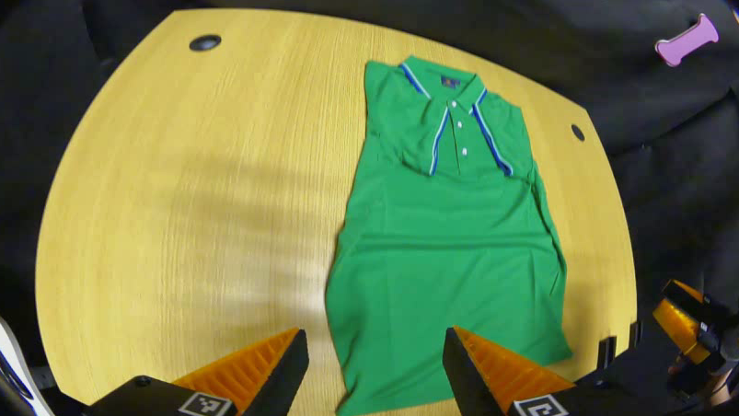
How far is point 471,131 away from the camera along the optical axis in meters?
0.440

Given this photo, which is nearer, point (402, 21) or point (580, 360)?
point (580, 360)

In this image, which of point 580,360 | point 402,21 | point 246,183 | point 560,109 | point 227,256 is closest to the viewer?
point 227,256

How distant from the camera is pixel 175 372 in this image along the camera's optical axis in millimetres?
200

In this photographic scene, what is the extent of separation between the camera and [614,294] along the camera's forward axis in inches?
17.16

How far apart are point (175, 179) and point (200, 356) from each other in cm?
21.3

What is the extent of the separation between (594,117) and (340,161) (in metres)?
0.854

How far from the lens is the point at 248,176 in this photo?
30.5 cm

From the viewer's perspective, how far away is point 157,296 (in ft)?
0.741

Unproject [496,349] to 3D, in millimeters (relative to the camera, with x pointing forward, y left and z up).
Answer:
(109, -56, -71)

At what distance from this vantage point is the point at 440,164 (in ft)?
1.291

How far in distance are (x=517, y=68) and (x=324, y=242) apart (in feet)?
2.118

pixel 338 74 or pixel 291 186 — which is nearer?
pixel 291 186

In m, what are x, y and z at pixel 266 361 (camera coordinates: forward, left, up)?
(0.103, 0.044, -0.072)

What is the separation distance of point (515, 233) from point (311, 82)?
0.383 m

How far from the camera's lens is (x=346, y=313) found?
0.911 feet

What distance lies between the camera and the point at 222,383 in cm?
8.1

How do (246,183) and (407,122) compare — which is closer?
(246,183)

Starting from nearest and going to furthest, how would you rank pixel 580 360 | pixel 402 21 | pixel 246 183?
pixel 246 183
pixel 580 360
pixel 402 21

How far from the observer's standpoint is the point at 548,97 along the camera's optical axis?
0.600 m

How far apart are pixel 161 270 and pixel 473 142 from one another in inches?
18.11

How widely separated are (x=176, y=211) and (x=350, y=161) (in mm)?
213

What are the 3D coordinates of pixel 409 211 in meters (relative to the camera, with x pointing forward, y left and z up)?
(0.346, -0.047, -0.004)
